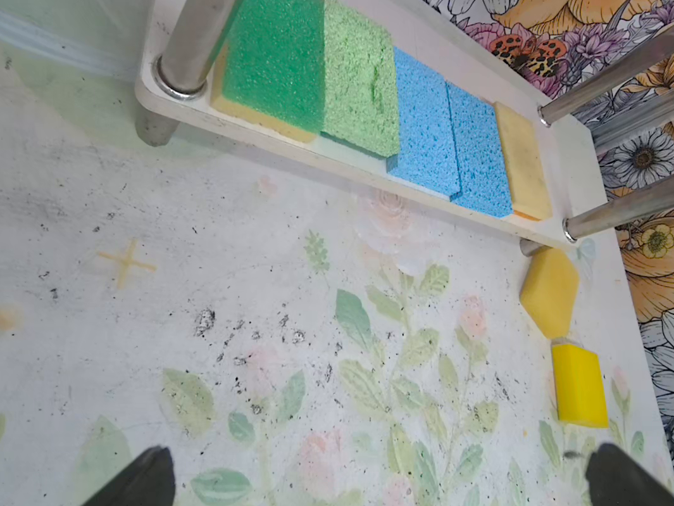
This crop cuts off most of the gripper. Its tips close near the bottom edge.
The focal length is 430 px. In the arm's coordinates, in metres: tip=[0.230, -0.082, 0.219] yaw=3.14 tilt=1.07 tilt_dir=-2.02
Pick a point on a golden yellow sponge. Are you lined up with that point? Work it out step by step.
Golden yellow sponge: pixel (519, 139)
Going straight down, the gripper lands at: (149, 461)
Error right in the image: about 0.296 m
Error up in the image: about 0.292 m
Image right, in the arm's axes = (cos(yaw), sin(yaw)) = (cos(3.14), sin(3.14)) = (-1.000, 0.002)
Image up, in the arm's axes = (-sin(yaw), cos(yaw)) = (-0.002, -1.000)
Move = error right * image right + error up * image up = 0.296 * (-1.000, 0.002) + 0.292 * (-0.002, -1.000) = (-0.297, -0.291) m
New position = tip + move = (0.230, -0.082) + (-0.297, -0.291) = (-0.067, -0.373) m
Length of the move = sqrt((-0.297)^2 + (-0.291)^2) = 0.416 m
Lined up (within 0.02 m)? 0.416 >= 0.02, so no
